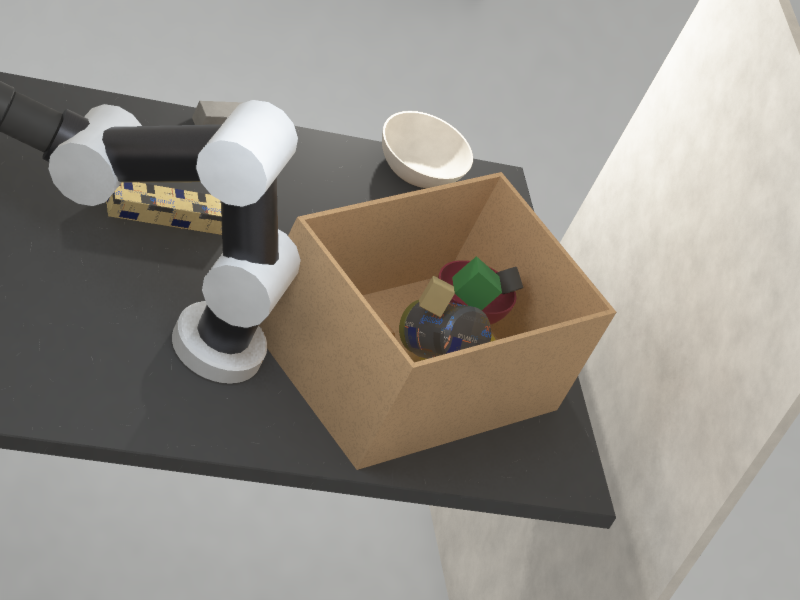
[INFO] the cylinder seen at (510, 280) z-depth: 412 cm.
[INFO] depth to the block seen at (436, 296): 398 cm.
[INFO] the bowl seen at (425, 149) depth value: 451 cm.
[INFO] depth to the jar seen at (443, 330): 399 cm.
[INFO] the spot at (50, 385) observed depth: 384 cm.
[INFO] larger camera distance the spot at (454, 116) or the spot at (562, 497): The spot at (454, 116).
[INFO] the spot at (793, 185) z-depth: 403 cm.
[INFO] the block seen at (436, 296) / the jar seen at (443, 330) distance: 5 cm.
